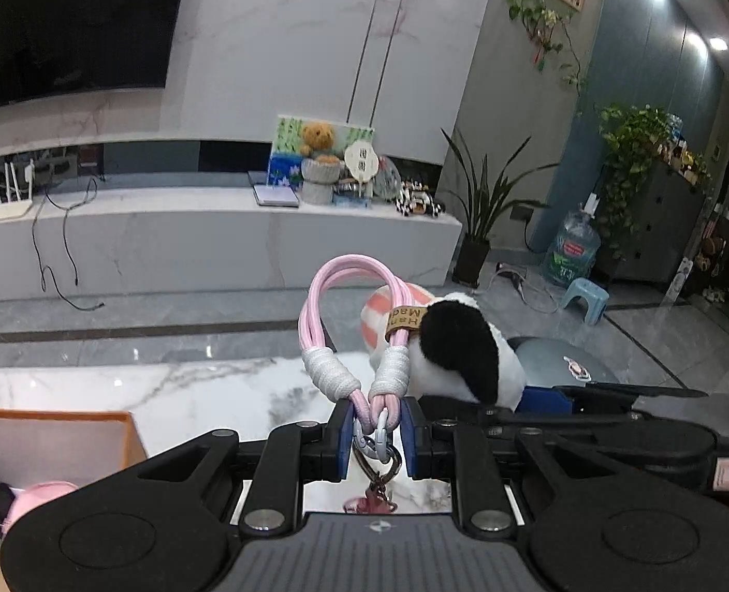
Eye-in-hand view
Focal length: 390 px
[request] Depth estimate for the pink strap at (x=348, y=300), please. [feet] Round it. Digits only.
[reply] 5
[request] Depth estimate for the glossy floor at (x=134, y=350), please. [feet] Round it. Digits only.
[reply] 3
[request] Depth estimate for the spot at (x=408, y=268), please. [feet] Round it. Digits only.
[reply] 5
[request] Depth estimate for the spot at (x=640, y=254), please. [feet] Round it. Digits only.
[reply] 7
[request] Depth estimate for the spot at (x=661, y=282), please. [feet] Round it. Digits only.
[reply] 9
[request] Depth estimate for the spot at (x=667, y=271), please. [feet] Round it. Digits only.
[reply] 8
